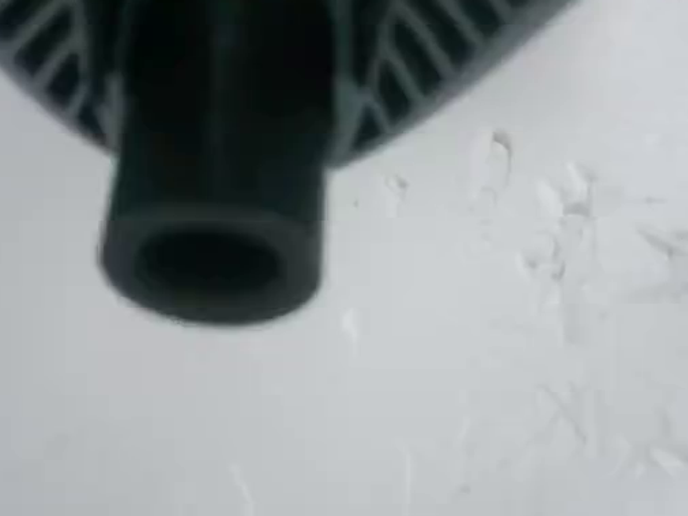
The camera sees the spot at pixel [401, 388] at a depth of 23.9 centimeters.
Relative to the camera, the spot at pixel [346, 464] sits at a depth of 24.9 centimeters.
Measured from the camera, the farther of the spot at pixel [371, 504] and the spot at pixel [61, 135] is the spot at pixel [371, 504].
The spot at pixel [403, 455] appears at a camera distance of 24.8 centimeters.
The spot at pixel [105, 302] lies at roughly 23.3 centimeters from the camera.
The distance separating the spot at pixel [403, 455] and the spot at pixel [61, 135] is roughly 17.4 centimeters.
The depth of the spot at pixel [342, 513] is 25.5 centimeters.
